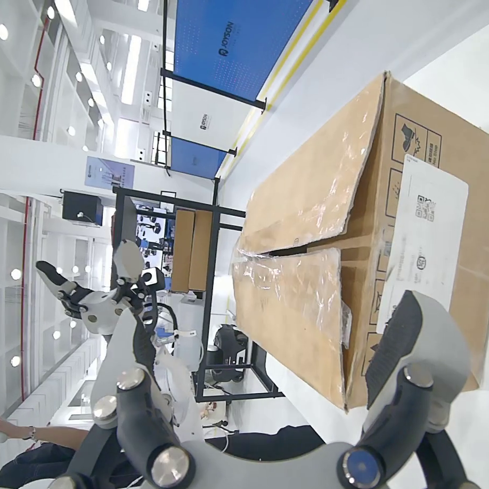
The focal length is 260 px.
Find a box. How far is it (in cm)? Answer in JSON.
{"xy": [337, 233], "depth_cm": 17.3}
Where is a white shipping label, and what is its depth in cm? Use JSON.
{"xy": [431, 202], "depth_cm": 19.2}
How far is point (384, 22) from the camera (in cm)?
108.8
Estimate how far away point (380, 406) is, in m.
0.074
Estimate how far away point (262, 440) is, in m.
0.906
